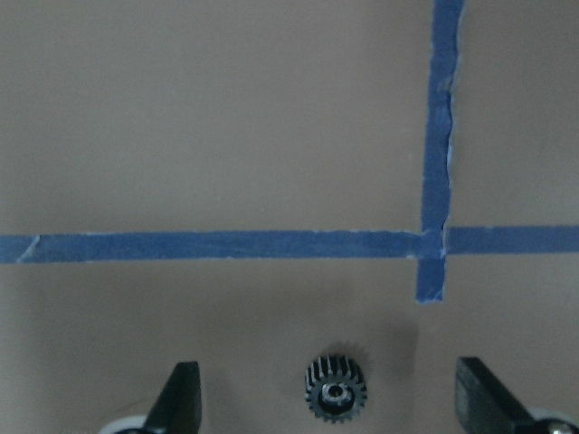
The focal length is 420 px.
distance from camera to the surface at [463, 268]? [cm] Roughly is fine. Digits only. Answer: 15
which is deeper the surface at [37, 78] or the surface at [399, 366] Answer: surface at [399, 366]
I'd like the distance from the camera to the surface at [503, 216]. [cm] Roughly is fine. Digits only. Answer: 14
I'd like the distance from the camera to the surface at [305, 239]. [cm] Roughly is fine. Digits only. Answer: 15
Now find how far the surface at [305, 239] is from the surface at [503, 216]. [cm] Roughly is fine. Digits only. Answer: 7
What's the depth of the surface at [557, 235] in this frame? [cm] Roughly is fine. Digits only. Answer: 15
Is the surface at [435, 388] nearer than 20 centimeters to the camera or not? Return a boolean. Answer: True
